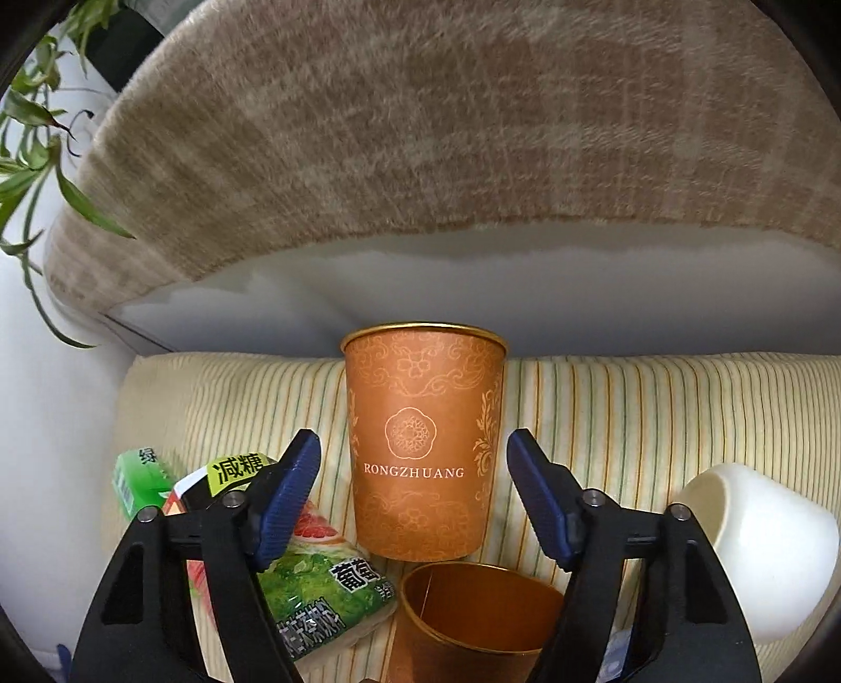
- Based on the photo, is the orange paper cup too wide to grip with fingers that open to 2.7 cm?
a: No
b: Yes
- b
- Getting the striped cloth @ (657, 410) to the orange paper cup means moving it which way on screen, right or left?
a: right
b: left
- b
